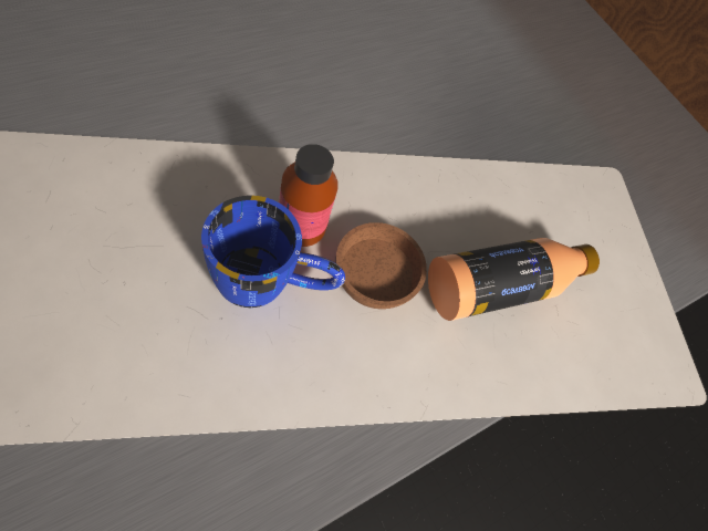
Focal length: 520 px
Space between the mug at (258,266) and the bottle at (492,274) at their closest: 3.5 inches
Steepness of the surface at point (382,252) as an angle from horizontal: 0°
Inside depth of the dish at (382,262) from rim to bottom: 0.7 inches
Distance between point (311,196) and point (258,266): 3.5 inches
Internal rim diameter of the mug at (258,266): 2.6 inches
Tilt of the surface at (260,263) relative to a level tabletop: 0°
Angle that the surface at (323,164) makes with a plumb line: 90°
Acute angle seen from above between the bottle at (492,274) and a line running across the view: 17°
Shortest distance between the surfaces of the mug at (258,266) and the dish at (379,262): 0.4 inches
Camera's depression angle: 61°
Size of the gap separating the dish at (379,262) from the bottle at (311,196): 0.7 inches
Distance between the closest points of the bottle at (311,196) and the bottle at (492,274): 4.0 inches
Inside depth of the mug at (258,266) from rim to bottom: 2.7 inches
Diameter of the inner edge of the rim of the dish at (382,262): 3.0 inches
